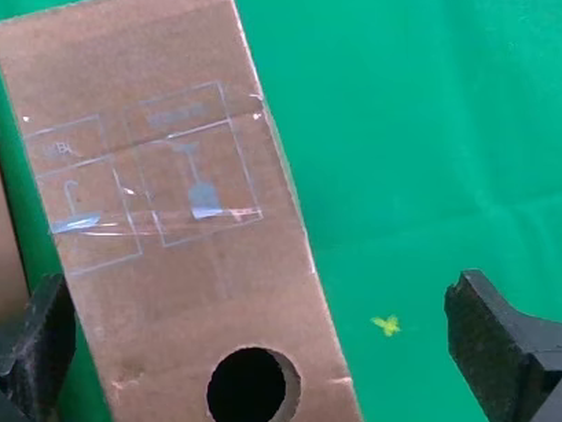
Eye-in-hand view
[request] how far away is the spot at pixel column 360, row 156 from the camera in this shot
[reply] 41.1 centimetres
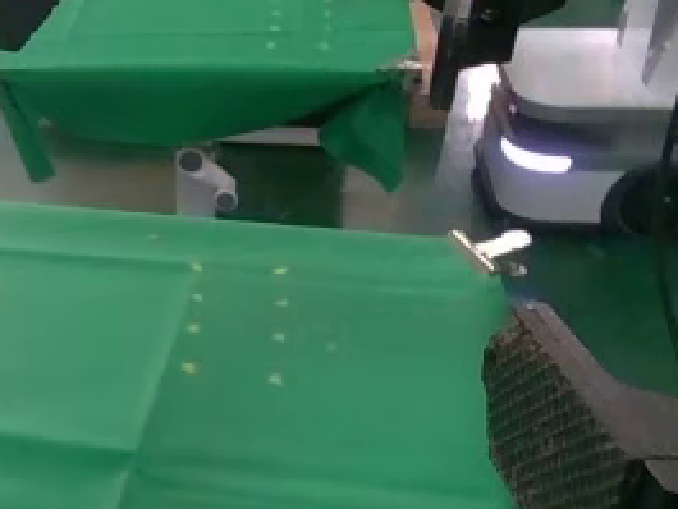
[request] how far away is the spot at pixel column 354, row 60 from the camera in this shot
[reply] 160.2 centimetres
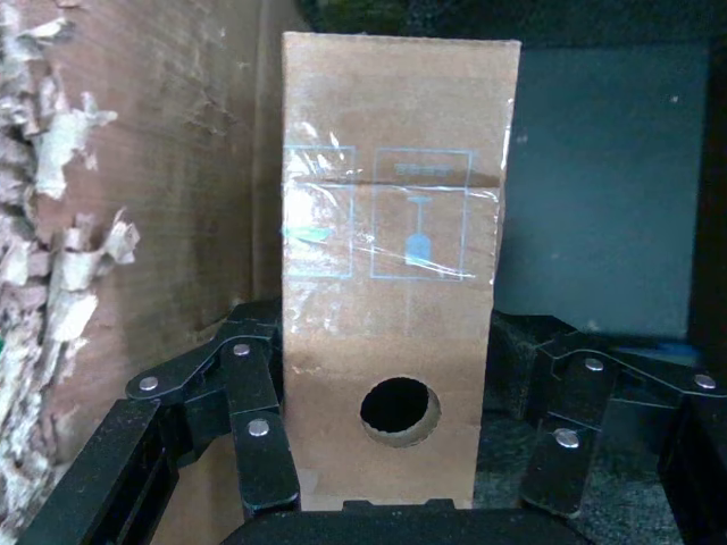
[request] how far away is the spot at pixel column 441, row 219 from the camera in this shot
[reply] 12.6 centimetres
